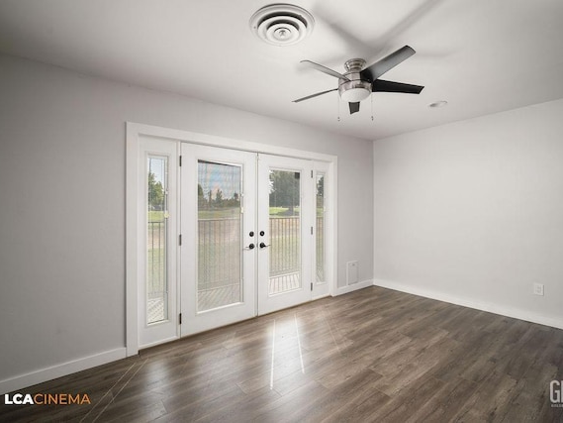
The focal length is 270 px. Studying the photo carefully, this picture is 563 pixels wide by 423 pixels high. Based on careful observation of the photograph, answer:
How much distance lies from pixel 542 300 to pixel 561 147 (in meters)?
1.82

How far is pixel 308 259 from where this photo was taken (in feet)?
13.4

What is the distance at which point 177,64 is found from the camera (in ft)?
7.67

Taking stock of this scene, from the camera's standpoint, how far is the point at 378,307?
377 cm

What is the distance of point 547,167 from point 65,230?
510 centimetres

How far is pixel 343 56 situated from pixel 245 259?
2435mm

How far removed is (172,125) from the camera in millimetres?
2899

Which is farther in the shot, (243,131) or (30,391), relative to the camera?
(243,131)

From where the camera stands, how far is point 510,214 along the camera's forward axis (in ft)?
11.1

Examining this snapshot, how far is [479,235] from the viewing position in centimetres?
365

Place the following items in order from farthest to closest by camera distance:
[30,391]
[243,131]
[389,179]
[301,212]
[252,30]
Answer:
[389,179] > [301,212] > [243,131] > [30,391] > [252,30]

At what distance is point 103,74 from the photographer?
2495 mm

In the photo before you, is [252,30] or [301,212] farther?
[301,212]

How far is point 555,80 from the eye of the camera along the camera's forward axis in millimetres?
2561

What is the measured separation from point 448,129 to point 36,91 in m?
4.80

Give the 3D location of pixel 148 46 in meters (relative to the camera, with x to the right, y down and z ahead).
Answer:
(-1.00, -1.25, 2.08)

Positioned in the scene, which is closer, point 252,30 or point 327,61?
point 252,30

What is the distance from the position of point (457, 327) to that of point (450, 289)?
0.98 metres

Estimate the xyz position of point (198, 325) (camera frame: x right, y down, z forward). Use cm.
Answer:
(-93, 128, 307)

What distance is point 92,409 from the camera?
193 cm

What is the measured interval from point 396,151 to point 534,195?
78.1 inches

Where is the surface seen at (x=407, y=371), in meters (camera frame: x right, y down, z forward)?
(1.08, 1.37, 2.28)

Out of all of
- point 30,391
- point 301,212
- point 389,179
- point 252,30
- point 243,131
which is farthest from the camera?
point 389,179
